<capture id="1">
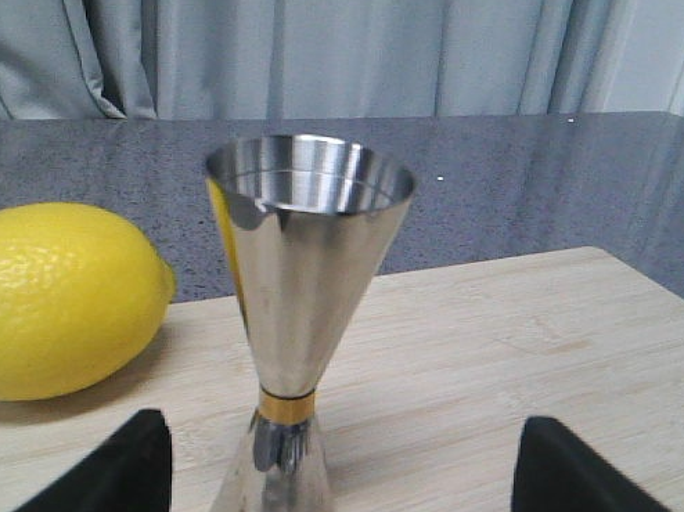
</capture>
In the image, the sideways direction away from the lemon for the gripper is right.
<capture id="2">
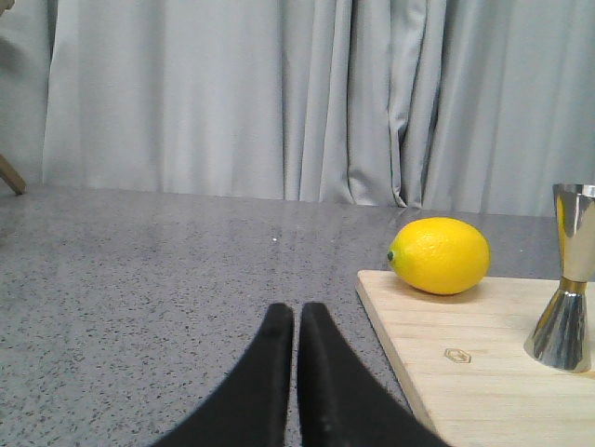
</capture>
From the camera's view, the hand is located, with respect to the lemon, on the left.
